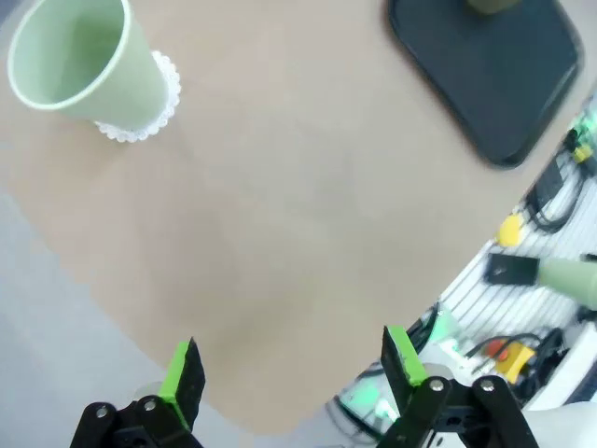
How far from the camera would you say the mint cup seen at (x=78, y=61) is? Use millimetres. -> 198
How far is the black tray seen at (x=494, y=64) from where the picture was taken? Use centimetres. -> 34.0
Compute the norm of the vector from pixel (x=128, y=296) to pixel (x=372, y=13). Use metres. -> 0.393
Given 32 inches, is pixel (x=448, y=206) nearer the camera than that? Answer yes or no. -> Yes.
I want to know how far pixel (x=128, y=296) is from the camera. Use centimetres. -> 30.6
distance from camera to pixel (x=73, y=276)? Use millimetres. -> 293
